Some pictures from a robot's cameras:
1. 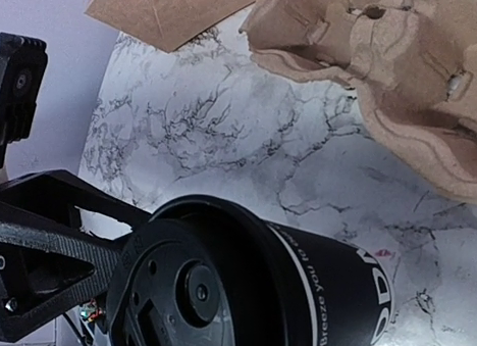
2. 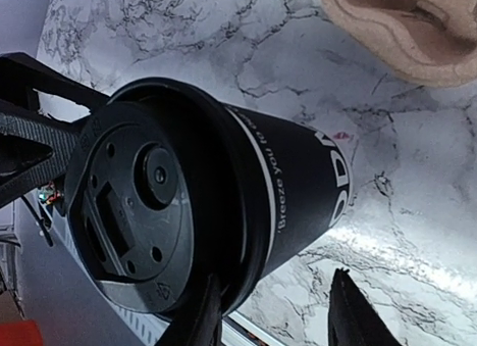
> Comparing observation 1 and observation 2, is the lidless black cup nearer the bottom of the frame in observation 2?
no
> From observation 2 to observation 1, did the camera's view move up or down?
up
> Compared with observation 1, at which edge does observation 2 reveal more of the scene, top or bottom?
bottom
